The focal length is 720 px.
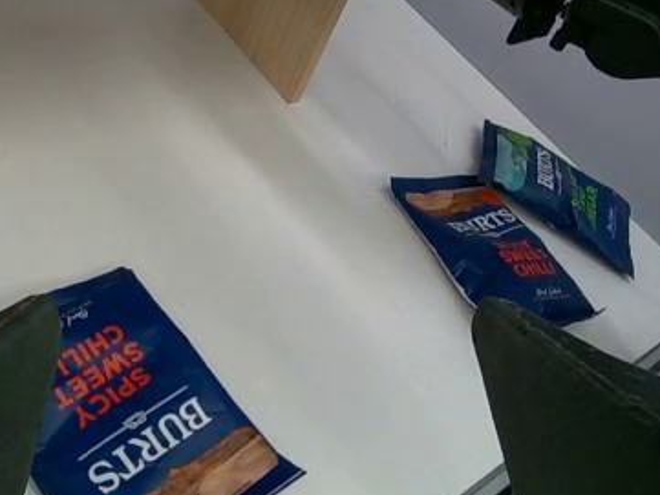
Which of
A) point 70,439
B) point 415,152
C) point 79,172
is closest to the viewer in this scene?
point 70,439

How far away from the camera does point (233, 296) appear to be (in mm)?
539

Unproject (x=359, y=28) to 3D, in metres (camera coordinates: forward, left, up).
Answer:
(0.895, -0.036, 0.277)

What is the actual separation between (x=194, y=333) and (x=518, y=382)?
0.400 m

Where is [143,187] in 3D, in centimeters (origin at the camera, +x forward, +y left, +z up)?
(57.3, 15.3, 4.9)

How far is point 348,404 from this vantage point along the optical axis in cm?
52.0

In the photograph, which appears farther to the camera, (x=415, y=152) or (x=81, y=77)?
(x=415, y=152)

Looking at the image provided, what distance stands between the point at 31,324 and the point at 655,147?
2.971ft

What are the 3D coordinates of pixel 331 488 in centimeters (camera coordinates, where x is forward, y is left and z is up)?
(47.2, 0.0, -15.8)

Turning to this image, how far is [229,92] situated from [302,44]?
86mm

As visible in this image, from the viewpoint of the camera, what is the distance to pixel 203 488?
16.28 inches

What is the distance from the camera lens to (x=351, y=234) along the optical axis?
640mm

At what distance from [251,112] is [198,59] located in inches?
3.36

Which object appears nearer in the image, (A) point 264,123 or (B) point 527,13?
(B) point 527,13

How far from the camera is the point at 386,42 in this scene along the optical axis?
0.898 meters

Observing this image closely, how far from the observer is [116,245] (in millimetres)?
525

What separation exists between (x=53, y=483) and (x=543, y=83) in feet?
2.681

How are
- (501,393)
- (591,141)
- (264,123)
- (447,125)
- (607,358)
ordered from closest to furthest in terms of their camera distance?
1. (607,358)
2. (501,393)
3. (264,123)
4. (447,125)
5. (591,141)

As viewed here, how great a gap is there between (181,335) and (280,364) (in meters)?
0.087

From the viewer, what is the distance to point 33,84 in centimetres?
59.8

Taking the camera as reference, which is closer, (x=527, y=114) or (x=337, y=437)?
(x=337, y=437)

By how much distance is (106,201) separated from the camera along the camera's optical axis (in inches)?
21.57

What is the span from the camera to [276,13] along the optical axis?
70.7 centimetres
